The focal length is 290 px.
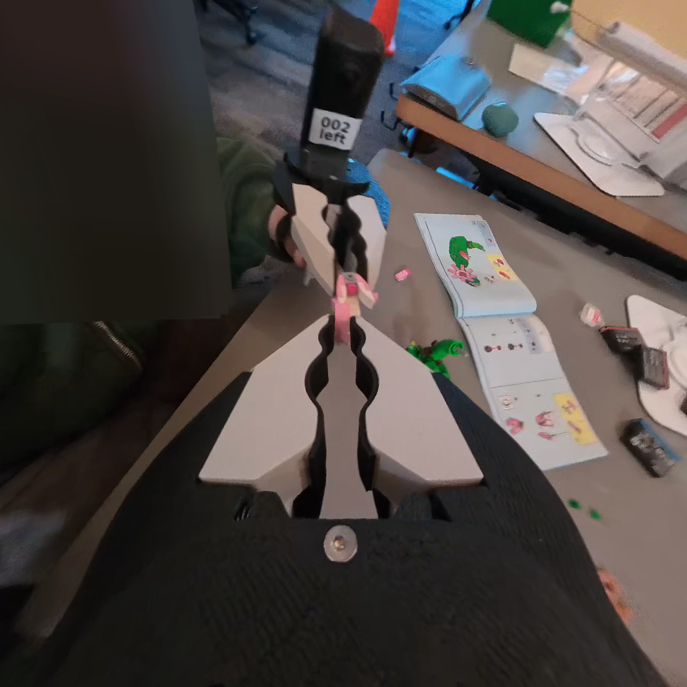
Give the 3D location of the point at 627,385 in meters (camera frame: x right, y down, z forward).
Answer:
(0.383, 0.057, 0.389)

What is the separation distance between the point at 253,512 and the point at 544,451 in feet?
1.210

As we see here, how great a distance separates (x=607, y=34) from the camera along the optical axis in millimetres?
371

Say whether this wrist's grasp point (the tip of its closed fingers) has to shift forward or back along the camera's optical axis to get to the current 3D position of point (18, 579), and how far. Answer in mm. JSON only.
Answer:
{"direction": "forward", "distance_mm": 123}

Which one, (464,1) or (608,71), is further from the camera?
(464,1)

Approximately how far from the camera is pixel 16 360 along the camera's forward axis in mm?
209

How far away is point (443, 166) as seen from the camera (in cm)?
170.0

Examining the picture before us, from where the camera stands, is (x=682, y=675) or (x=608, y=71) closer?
(x=682, y=675)

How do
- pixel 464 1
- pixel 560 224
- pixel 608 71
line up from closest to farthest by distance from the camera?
pixel 608 71 → pixel 560 224 → pixel 464 1

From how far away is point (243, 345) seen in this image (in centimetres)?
30.7

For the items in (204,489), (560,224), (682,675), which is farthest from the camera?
(560,224)

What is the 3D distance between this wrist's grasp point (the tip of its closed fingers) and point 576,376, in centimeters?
38.4

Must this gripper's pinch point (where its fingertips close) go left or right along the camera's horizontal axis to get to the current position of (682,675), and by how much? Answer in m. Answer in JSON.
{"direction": "right", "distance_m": 0.299}

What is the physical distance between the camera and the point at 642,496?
1.056 ft

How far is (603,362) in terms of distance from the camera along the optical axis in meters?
0.398

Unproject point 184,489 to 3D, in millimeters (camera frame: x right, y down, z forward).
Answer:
(-35, 32, 63)

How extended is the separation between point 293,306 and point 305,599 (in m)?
0.313

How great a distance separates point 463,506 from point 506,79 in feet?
2.757

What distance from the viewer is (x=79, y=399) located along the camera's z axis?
25.9 cm

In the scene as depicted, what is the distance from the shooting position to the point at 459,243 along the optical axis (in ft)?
1.467

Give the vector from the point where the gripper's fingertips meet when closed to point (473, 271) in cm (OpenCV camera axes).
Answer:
(19.0, -9.2, 26.7)

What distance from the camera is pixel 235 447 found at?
7.2 centimetres

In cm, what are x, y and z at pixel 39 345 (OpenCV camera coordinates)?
(-23.2, 0.1, 22.0)

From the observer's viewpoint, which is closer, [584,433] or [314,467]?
[314,467]

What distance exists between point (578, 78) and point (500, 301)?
0.576 meters

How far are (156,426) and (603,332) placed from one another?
2.025ft

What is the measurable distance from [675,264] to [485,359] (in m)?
0.473
